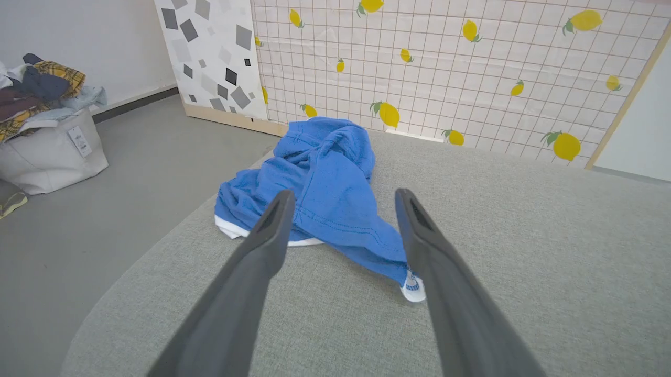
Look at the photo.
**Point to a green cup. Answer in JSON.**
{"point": null}

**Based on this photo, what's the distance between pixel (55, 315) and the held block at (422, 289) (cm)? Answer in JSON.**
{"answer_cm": null}

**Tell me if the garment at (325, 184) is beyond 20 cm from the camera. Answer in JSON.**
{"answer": true}

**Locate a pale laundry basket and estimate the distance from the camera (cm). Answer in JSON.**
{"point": [50, 152], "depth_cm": 84.6}

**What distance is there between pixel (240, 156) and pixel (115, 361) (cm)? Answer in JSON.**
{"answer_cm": 100.7}

